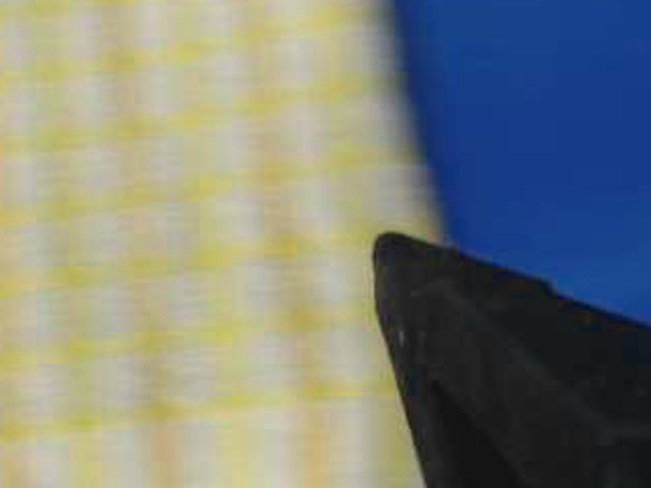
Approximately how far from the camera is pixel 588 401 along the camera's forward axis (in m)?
0.094

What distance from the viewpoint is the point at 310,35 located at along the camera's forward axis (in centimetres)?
25.0

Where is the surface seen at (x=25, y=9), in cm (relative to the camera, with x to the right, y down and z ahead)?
(-5.9, -4.6, 25.6)

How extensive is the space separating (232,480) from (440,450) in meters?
0.105

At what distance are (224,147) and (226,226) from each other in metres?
0.015

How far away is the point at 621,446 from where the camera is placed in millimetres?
88

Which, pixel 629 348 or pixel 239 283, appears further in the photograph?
pixel 239 283

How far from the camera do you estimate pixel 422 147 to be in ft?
0.808

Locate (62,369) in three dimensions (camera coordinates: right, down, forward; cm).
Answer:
(-4.9, 2.3, 24.2)

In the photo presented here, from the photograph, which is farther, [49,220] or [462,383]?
[49,220]

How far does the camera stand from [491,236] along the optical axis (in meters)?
0.242

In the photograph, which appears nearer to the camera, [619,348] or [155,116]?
[619,348]

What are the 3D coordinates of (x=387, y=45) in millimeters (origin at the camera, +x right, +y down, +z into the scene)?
(12, -37, 250)

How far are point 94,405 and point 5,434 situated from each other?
0.018 m

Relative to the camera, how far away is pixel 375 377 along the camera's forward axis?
23.7 centimetres

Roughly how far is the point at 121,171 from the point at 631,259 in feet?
0.309

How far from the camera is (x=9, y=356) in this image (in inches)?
9.58

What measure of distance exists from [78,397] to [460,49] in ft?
0.315

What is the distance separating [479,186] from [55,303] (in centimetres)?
8.1

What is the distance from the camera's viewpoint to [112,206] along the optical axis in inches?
9.75

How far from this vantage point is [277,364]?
0.239 m
